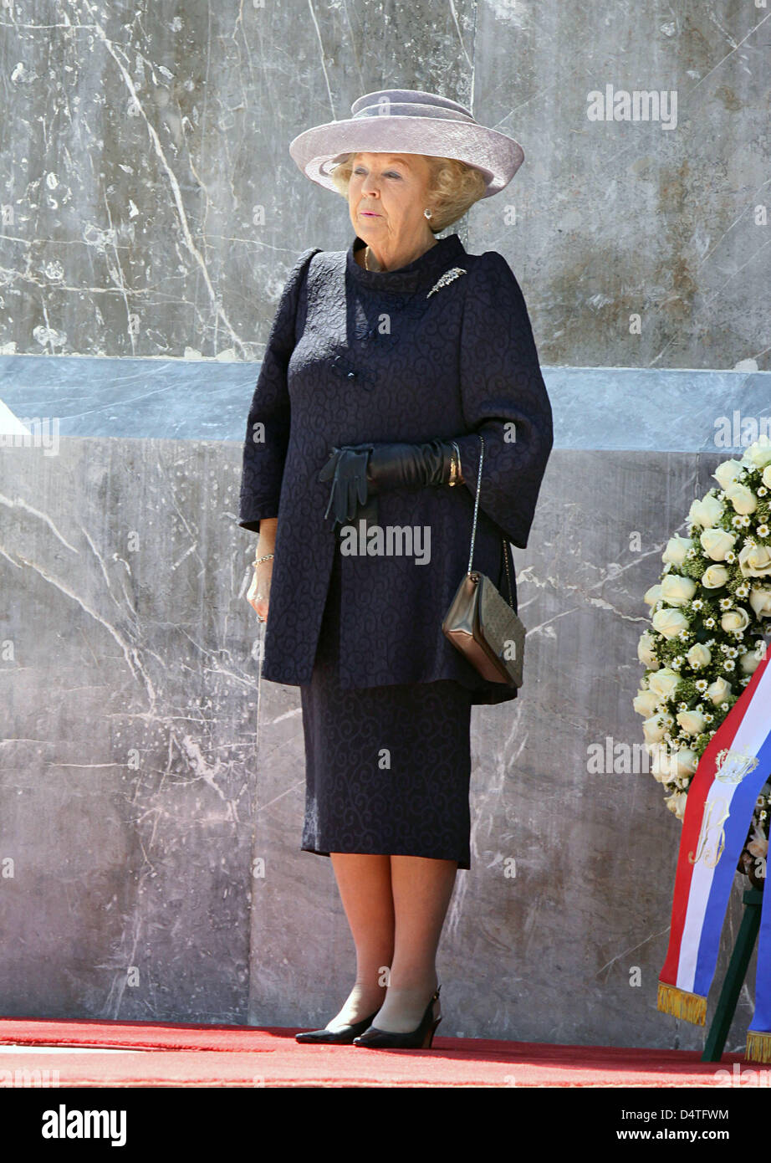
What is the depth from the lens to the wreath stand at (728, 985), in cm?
735.5
